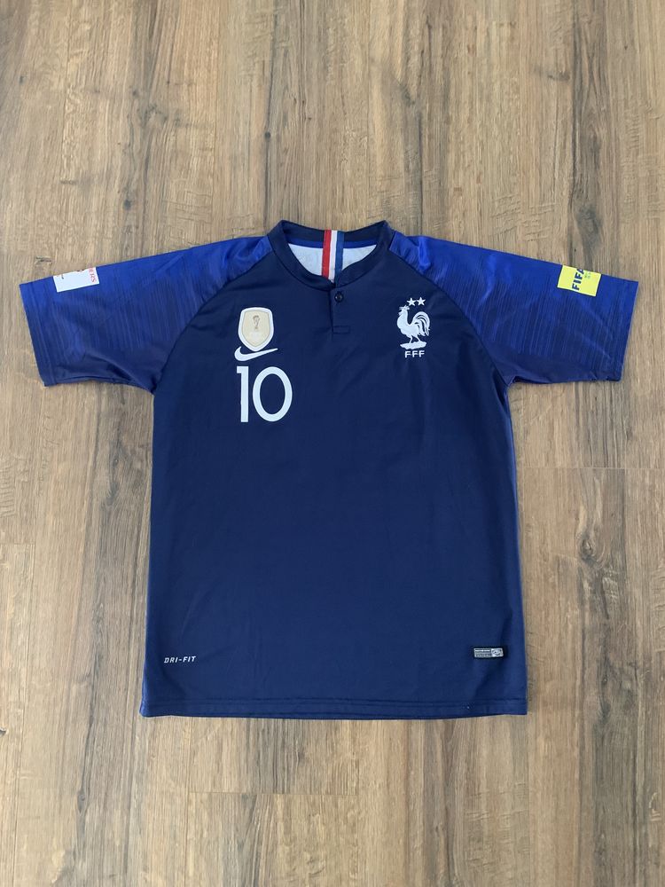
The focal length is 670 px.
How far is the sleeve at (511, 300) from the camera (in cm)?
97.9
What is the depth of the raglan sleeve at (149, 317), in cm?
96.9
